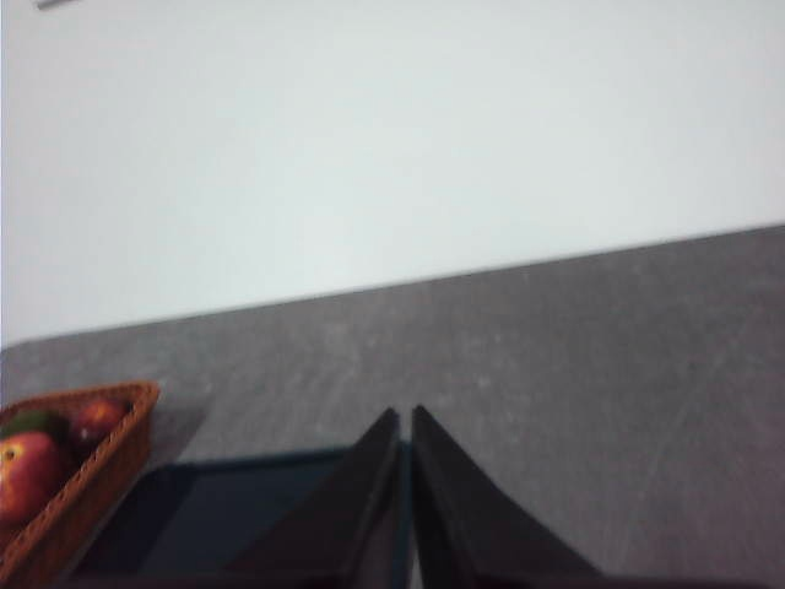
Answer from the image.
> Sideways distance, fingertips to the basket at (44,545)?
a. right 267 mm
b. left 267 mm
b. left 267 mm
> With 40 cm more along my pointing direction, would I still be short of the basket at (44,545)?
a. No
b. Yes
a. No
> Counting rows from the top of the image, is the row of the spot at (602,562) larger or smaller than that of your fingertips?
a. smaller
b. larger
b. larger
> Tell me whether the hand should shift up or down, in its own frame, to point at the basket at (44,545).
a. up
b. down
b. down
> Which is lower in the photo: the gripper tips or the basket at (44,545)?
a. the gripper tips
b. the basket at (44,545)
b. the basket at (44,545)
